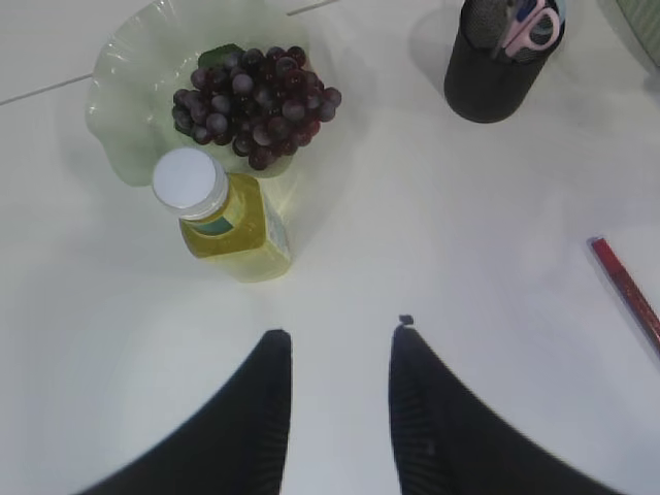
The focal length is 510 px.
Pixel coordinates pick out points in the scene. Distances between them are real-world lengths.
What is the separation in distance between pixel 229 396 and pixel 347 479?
0.388 metres

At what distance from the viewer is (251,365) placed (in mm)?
98

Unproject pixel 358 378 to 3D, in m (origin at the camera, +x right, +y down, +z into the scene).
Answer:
(0.024, 0.130, 0.448)

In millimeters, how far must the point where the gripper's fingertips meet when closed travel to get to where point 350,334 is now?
345

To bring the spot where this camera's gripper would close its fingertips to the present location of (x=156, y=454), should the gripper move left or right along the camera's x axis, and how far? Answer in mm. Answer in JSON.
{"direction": "left", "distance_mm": 27}

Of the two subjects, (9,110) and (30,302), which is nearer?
(30,302)

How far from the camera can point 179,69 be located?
1.765 feet

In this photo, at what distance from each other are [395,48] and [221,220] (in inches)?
12.27

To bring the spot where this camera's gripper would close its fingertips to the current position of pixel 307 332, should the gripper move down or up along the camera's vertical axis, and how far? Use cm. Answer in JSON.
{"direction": "down", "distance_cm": 5.7}

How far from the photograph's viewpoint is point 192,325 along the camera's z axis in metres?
0.475

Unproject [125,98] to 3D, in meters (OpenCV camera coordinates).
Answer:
(-0.205, -0.133, 0.509)

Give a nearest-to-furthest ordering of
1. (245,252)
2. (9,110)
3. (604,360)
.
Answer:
1. (245,252)
2. (604,360)
3. (9,110)

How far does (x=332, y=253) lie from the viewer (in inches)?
18.94

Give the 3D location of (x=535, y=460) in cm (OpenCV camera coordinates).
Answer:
(2.8, 3.1, 7.0)

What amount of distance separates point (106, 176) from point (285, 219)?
7.57 inches

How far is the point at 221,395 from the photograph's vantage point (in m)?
0.087

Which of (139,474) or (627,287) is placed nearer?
(139,474)

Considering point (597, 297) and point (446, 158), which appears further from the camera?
point (446, 158)

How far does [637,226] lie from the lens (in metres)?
0.463

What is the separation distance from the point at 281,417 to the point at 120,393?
1.381 ft

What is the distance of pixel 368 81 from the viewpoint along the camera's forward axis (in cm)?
52.6

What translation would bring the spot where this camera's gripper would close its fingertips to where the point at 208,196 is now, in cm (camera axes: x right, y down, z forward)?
(-7.3, -5.6, 17.2)

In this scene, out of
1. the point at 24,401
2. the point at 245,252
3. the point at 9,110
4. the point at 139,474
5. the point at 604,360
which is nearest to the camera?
the point at 139,474

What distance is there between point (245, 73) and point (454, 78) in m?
0.191

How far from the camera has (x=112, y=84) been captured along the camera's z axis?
19.74 inches

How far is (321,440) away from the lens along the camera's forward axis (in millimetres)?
438

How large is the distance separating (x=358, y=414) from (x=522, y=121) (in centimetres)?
31.8
